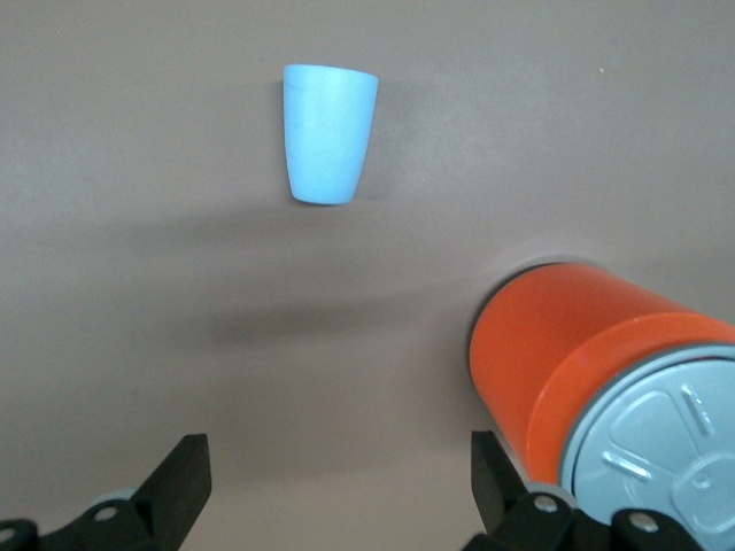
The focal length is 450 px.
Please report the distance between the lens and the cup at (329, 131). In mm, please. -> 356 mm
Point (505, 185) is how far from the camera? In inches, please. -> 16.8 in
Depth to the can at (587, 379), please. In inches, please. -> 10.8 in
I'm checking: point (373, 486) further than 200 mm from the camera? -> yes
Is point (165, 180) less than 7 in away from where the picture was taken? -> no
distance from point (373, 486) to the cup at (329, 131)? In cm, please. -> 38.2 cm
